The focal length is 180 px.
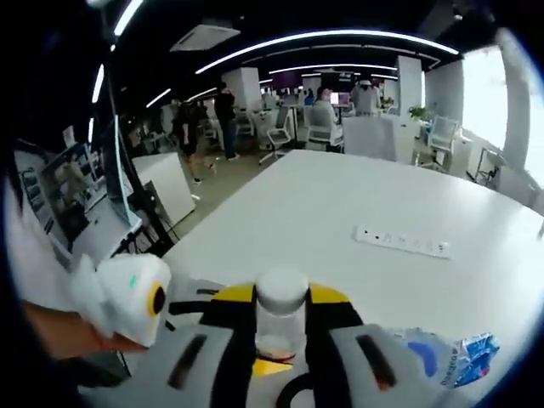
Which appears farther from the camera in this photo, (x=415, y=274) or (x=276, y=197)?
(x=276, y=197)

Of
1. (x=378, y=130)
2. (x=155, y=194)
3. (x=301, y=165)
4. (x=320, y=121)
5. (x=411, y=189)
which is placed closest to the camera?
(x=411, y=189)

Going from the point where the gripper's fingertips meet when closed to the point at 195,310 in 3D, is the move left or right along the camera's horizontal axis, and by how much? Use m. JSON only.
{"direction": "left", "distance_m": 0.094}

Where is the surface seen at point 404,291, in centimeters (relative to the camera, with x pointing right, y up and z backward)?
(25.1, -17.0, -26.7)

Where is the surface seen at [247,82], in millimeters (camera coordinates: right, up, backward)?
(-971, 3785, -4390)

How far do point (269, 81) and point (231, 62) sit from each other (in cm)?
137.4

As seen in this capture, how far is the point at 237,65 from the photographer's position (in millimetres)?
4006

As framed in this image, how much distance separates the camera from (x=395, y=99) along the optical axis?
3.613 m

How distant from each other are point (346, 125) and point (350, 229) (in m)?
0.998

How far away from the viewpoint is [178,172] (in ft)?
5.545

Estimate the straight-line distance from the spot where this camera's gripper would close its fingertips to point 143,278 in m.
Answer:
0.109

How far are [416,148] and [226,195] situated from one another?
3.023 metres

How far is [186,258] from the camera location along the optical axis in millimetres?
416

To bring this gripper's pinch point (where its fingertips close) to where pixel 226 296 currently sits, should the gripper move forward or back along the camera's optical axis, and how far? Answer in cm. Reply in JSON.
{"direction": "back", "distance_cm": 4.0}

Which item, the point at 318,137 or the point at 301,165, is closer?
the point at 301,165

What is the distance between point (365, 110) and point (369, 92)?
10.70 inches

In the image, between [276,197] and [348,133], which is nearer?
[276,197]

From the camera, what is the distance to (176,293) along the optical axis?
137mm

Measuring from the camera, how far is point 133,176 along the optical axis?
39.7 centimetres

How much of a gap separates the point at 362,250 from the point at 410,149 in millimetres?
2802

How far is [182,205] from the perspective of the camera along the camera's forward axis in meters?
1.833

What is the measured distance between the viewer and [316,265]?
0.365 m

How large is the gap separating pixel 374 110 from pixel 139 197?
2.612 m

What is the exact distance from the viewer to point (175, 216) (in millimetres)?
1779

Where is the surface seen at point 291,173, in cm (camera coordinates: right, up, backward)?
(5.2, 14.2, -75.4)

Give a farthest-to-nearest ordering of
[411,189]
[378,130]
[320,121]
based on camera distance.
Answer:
[320,121]
[378,130]
[411,189]

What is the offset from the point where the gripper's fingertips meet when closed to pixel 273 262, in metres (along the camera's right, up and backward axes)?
(-0.026, -0.069, -0.260)
